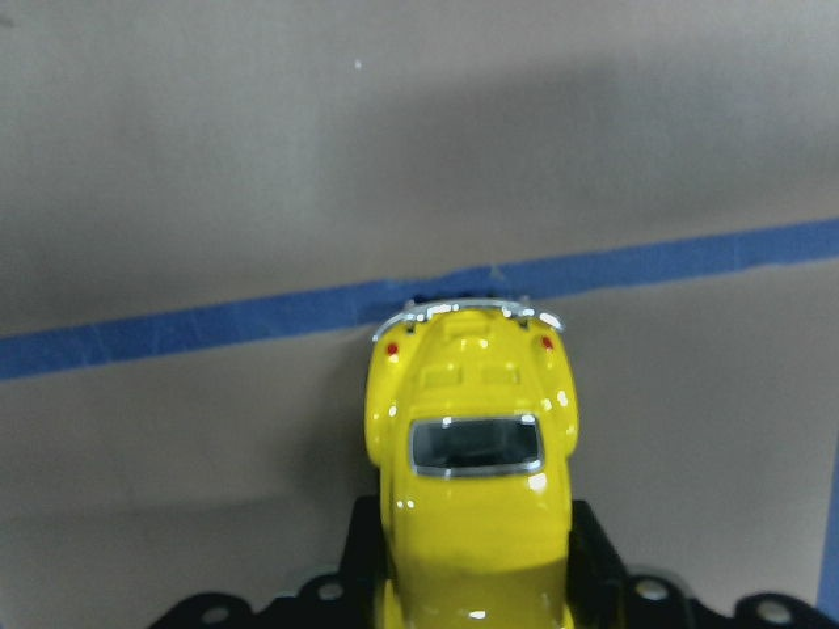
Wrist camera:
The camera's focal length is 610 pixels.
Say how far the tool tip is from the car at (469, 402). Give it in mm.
around 50 mm
